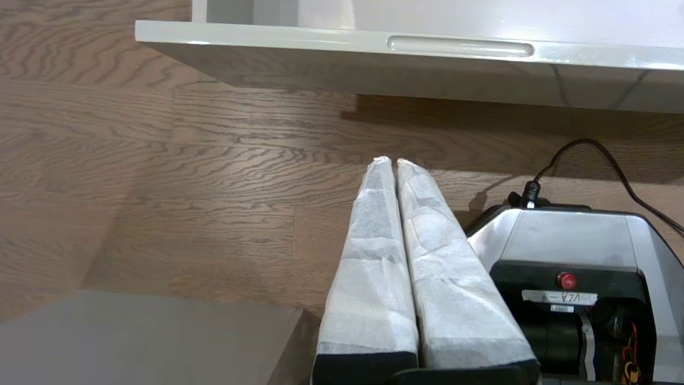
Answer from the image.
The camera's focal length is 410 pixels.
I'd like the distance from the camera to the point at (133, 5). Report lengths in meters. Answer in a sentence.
The z-distance from the camera to the point at (133, 5) is 0.967 m.
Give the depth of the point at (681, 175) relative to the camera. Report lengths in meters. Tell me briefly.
The depth of the point at (681, 175) is 0.882 m.
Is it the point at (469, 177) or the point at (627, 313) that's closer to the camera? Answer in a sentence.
Measured from the camera, the closer of the point at (469, 177) and the point at (627, 313) is the point at (627, 313).
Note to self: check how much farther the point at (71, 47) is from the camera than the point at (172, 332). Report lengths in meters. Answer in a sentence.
Along the depth axis, the point at (71, 47) lies beyond the point at (172, 332) by 0.167 m.
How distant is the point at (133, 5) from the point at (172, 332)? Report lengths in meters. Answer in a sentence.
The Euclidean distance from the point at (172, 332) to the point at (133, 5) measures 0.743 m.
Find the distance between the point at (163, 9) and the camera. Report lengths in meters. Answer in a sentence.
The point at (163, 9) has a depth from the camera of 0.962 m.
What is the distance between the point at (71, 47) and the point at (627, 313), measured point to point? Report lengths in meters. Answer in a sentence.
In the real scene, the point at (71, 47) and the point at (627, 313) are separated by 1.319 m, point to point.
